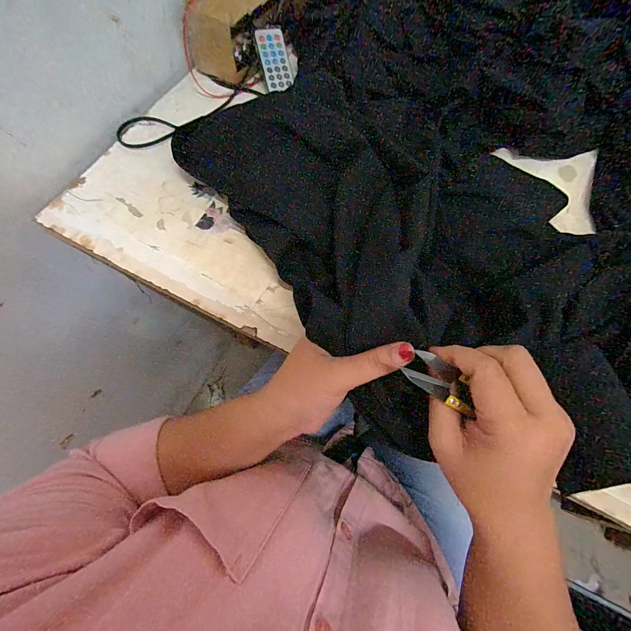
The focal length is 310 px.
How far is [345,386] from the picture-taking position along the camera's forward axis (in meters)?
0.222

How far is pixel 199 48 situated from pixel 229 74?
48 mm

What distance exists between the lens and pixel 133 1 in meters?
0.360

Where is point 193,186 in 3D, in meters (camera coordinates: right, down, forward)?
(-0.149, -0.157, 0.381)

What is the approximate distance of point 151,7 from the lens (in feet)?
1.245

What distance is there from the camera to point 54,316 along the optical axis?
1.469 ft

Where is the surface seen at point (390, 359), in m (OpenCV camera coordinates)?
(0.052, 0.030, 0.216)

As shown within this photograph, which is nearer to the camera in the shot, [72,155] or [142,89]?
[72,155]

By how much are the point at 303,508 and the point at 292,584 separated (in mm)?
49

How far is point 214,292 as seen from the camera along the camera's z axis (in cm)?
33.5

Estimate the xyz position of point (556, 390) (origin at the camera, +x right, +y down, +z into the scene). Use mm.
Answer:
(261, 82, 339)

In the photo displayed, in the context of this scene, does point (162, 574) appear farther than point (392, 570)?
No

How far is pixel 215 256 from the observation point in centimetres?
35.0

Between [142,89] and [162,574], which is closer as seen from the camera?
[162,574]

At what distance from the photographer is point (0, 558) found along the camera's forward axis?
6.14 inches

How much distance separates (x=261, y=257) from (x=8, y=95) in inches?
10.73

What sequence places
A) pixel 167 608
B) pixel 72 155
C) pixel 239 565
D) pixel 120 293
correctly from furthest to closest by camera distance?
pixel 120 293 → pixel 72 155 → pixel 239 565 → pixel 167 608

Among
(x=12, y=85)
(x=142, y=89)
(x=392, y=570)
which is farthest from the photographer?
(x=142, y=89)

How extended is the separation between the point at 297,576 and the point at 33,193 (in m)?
0.463

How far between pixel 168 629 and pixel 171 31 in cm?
59.8

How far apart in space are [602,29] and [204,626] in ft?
2.198

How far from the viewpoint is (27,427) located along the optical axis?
1.567 feet

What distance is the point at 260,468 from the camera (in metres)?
0.258
